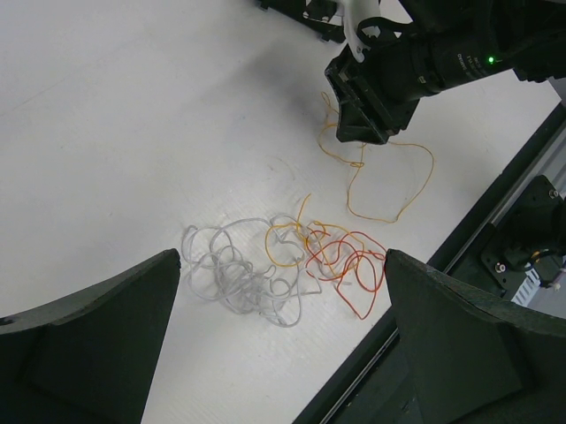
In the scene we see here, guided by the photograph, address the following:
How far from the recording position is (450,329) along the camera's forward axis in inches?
3.57

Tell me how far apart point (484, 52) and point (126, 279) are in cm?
26.7

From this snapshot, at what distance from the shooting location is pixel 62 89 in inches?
14.08

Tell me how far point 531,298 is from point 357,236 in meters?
0.308

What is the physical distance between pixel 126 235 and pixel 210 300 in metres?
0.111

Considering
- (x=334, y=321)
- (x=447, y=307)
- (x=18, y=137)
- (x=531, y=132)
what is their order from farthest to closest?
(x=531, y=132), (x=334, y=321), (x=18, y=137), (x=447, y=307)

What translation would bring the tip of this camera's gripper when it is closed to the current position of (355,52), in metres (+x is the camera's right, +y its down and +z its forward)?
(0.064, -0.165, 0.159)

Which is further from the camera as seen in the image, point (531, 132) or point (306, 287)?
point (531, 132)

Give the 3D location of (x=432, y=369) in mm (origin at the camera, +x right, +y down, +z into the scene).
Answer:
(44, 45, 102)

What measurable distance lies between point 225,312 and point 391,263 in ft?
0.912

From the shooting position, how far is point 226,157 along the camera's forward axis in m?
0.403

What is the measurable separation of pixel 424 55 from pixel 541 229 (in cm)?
34.5

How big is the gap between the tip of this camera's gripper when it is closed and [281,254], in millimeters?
261

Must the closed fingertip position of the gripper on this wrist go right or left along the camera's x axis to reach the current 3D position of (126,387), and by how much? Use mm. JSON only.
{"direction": "left", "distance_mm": 44}

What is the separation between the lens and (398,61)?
0.973 feet

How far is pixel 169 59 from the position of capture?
396 millimetres

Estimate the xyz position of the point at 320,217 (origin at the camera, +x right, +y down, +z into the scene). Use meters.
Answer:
(0.044, 0.000, 0.430)

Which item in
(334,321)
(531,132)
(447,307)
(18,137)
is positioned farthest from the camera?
(531,132)

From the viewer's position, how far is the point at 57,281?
336 mm

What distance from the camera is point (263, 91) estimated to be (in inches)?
16.83

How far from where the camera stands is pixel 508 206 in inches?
20.61

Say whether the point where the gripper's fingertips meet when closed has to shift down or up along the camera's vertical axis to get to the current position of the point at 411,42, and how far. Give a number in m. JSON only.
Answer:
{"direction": "up", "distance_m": 0.161}

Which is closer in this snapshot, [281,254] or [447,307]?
[447,307]

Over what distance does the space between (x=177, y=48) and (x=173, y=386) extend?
37.5 cm

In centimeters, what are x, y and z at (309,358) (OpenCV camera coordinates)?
(2.9, 16.5, 40.6)

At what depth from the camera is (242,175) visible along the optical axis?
40.6cm
